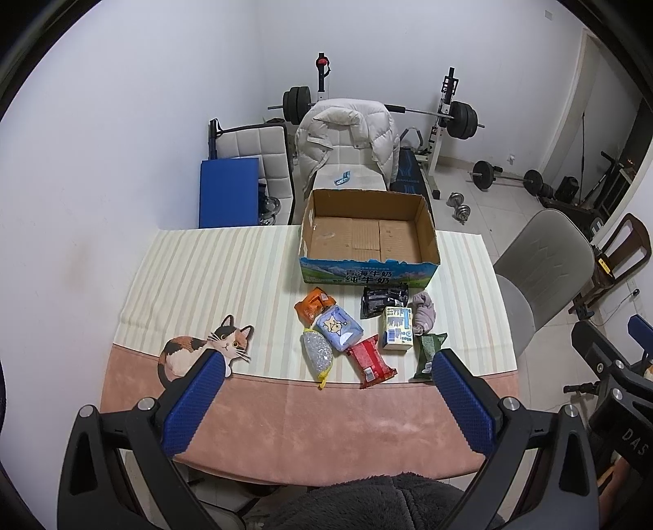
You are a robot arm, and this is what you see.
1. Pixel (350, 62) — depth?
141.1 centimeters
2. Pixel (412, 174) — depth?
172.3 centimeters
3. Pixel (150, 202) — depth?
69.1 centimeters
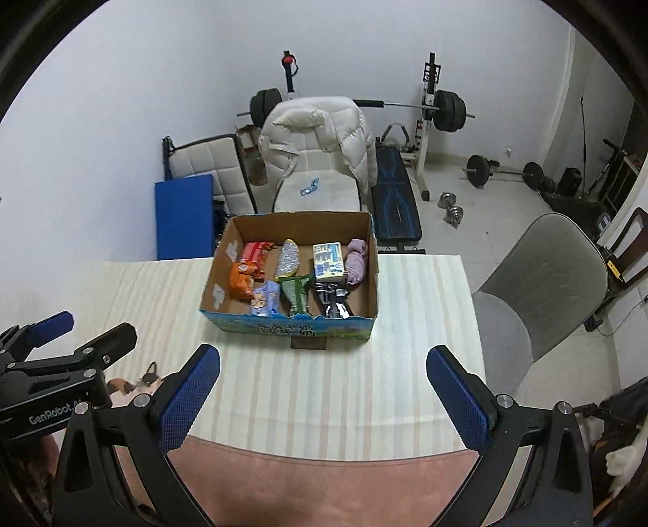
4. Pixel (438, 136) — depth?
174.2 centimeters
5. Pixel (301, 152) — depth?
119.6 centimeters
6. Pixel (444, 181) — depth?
179.5 centimeters
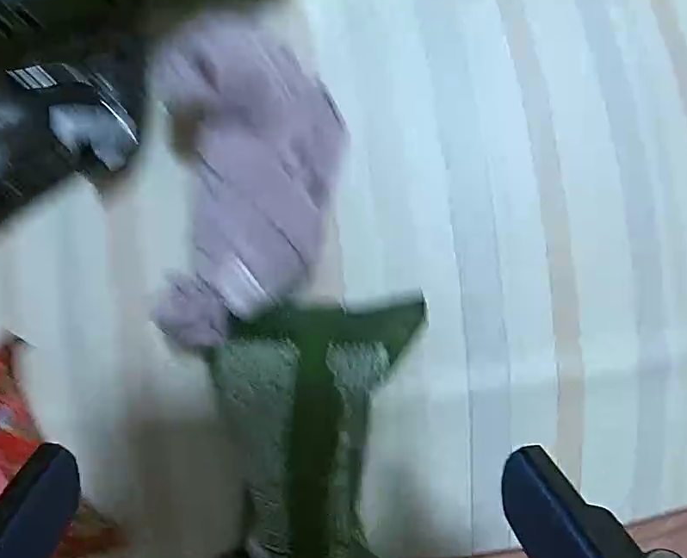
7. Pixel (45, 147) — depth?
18.3 centimeters
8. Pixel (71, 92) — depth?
18.0 centimeters
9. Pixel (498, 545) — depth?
18.3 centimeters
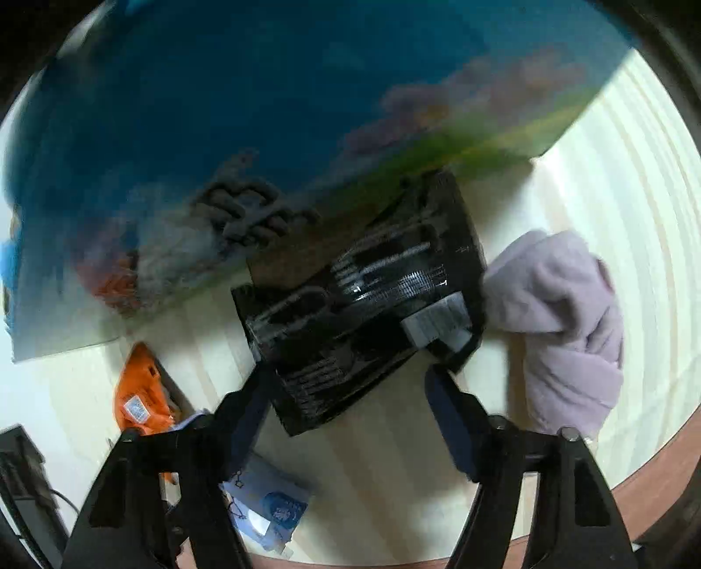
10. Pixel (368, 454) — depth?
12.6 centimeters
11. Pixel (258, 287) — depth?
12.9 centimeters
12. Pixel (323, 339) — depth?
11.3 centimeters
